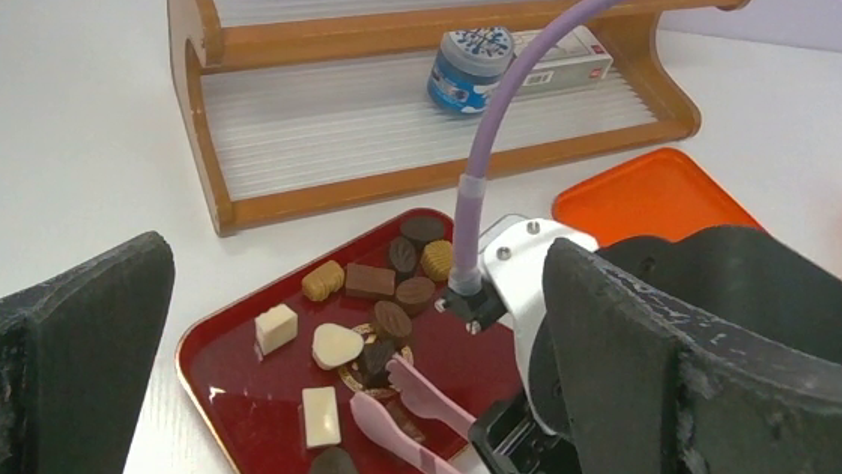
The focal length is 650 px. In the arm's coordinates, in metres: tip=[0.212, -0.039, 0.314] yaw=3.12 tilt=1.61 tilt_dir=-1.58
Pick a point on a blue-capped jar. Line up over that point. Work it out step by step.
Blue-capped jar: pixel (474, 54)
Going straight down, the gripper lands: below the picture
Error right in the picture ≈ 0.130 m
Error up in the picture ≈ 0.366 m
Picture right, in the arm's axes = (cos(yaw), sin(yaw)) = (cos(3.12), sin(3.12)) = (-1.000, 0.022)
Picture up, in the arm's axes = (-sin(yaw), cos(yaw)) = (-0.022, -1.000)
Move = error right * picture right + error up * picture up = 0.130 * (-1.000, 0.022) + 0.366 * (-0.022, -1.000) = (-0.138, -0.363) m
New position = tip + move = (0.212, -0.039) + (-0.138, -0.363) = (0.074, -0.402) m
Length of the move = sqrt((-0.138)^2 + (-0.363)^2) = 0.388 m
Lined up already (within 0.02 m)? 0.388 >= 0.02, so no
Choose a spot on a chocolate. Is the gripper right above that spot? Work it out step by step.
Chocolate: pixel (367, 280)
Going straight down, the gripper lands: below the picture
Error right in the picture ≈ 0.054 m
Error up in the picture ≈ 0.169 m
Picture right, in the arm's axes = (cos(yaw), sin(yaw)) = (cos(3.12), sin(3.12)) = (-1.000, 0.022)
Picture up, in the arm's axes = (-sin(yaw), cos(yaw)) = (-0.022, -1.000)
Move = error right * picture right + error up * picture up = 0.054 * (-1.000, 0.022) + 0.169 * (-0.022, -1.000) = (-0.058, -0.168) m
New position = tip + move = (0.212, -0.039) + (-0.058, -0.168) = (0.154, -0.207) m
Length of the move = sqrt((-0.058)^2 + (-0.168)^2) = 0.178 m
Lined up (within 0.02 m)? 0.178 >= 0.02, so no
